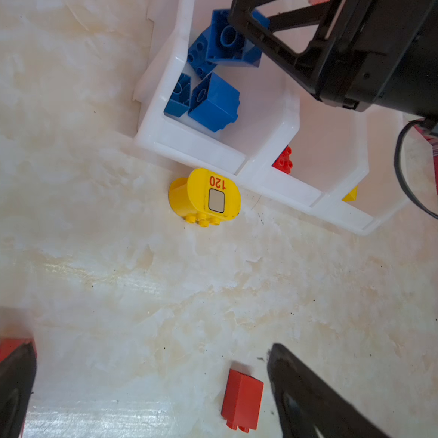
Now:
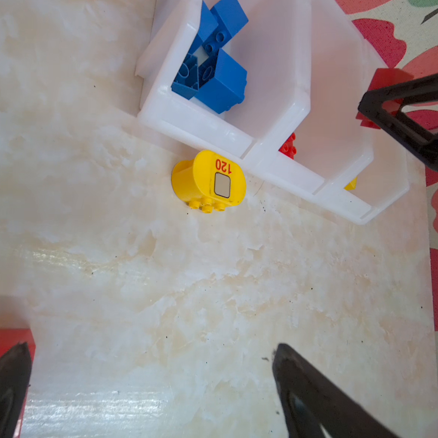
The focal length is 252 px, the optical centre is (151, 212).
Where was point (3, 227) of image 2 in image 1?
[10, 244]
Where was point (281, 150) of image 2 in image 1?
[275, 165]
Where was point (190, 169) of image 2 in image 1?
[185, 186]
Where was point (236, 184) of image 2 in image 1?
[230, 199]
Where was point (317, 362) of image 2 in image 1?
[321, 376]
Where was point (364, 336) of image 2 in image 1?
[372, 349]
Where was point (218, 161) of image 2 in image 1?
[212, 178]
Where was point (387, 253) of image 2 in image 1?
[395, 264]
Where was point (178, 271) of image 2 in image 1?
[175, 283]
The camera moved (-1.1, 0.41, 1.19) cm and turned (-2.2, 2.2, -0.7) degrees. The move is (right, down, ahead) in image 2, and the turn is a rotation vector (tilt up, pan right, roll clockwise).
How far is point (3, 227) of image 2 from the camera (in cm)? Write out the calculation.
Match in image 1: (10, 244)
Lens distortion: small
Corrected for the turn = (10, 244) rotated by (2.2, -2.2, 0.7) degrees = (-3, 233)
Disparity in x = -3 - 3 = -6 px, too small to triangulate
Depth: about 16.0 cm
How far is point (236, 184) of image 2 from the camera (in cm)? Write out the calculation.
Match in image 1: (230, 199)
Lens distortion: small
Corrected for the turn = (230, 199) rotated by (2.2, -2.2, 0.7) degrees = (220, 190)
Disparity in x = 220 - 236 = -16 px
Pixels from centre = 220 - 151 = 69 px
Depth = (focal length * move right - pixels from centre * move ahead) / disparity = (252 * (-1.1) - 69 * 1.19) / (-16) = (-277.2 - 82.11) / (-16) = -359.31 / (-16) = 22.5 cm
